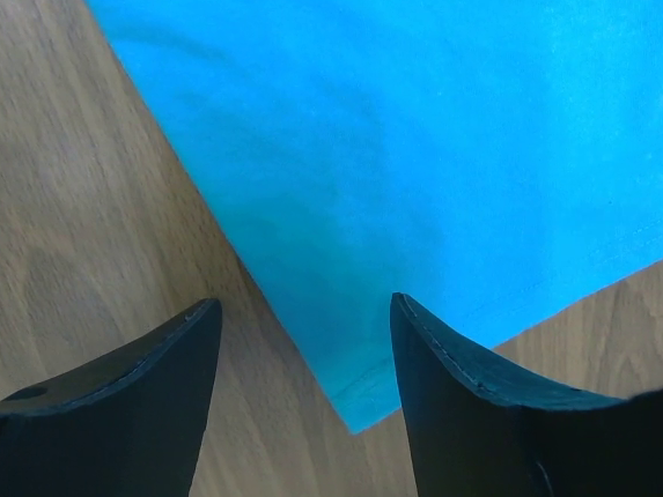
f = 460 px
What is the distance between the camera and the point at (x=260, y=302)? (in m) Answer in a sentence. Answer: The camera sees the point at (x=260, y=302) at a depth of 0.155 m.
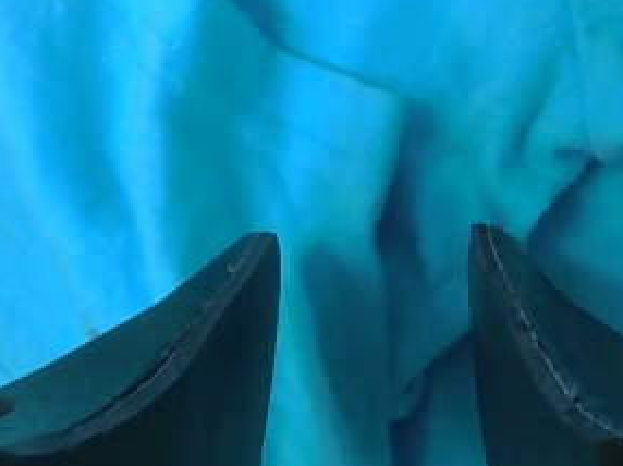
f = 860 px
What is the distance between the camera and the point at (x=401, y=129)? (in m) Answer in a sentence. Answer: The camera sees the point at (x=401, y=129) at a depth of 0.147 m.
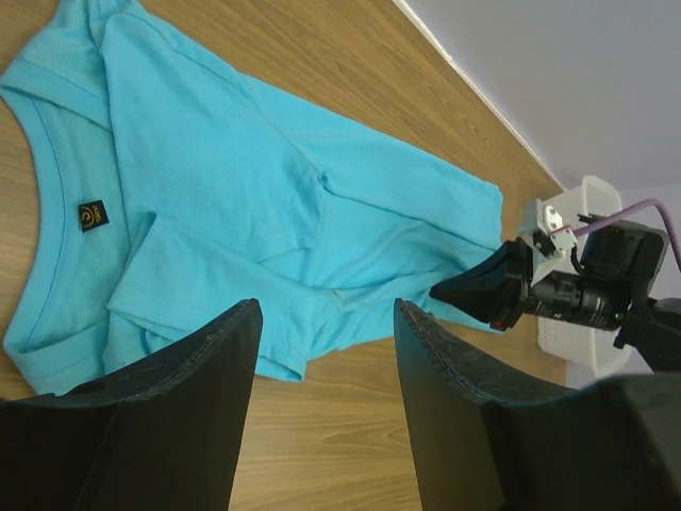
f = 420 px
What is the distance between the camera and the point at (x=649, y=355)? (in m) Answer in a sentence. Answer: The camera sees the point at (x=649, y=355) at a depth of 0.403 m.
